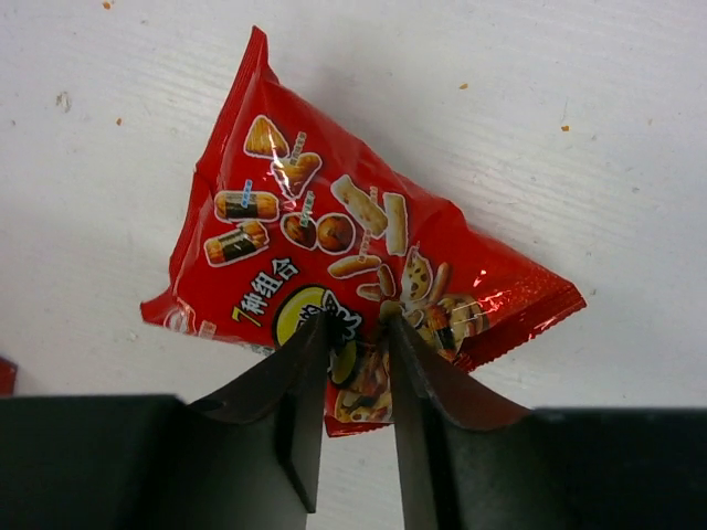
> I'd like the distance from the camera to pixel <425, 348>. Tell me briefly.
About 4.3 in.
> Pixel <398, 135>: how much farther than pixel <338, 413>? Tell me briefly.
Close to 1.0 in.
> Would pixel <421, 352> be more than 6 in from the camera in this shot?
no
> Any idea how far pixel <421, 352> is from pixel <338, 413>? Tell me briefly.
Roughly 1.9 in in a straight line.
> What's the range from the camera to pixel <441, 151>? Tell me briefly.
About 6.5 in.
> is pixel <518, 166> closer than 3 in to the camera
no
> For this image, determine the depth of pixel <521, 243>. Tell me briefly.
Maybe 6.7 in.
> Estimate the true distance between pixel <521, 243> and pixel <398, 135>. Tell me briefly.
Somewhere around 2.5 in.
